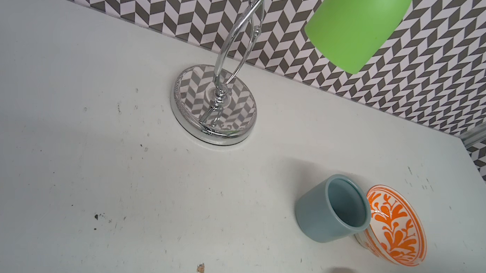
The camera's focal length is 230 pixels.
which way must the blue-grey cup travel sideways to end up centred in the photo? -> Left
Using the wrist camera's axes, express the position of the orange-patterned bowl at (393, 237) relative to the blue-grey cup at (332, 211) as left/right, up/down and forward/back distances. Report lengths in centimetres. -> Right: 14.0 cm, down: 5.9 cm, forward: 9.1 cm
